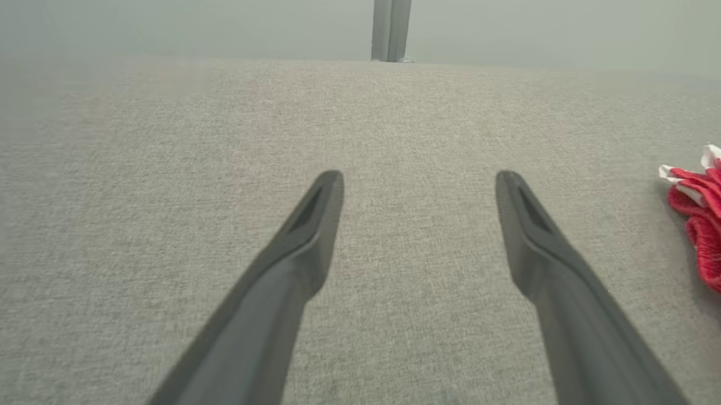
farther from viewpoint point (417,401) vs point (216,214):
Point (216,214)
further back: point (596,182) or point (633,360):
Point (596,182)
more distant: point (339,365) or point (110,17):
Point (110,17)
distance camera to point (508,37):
73.0 cm
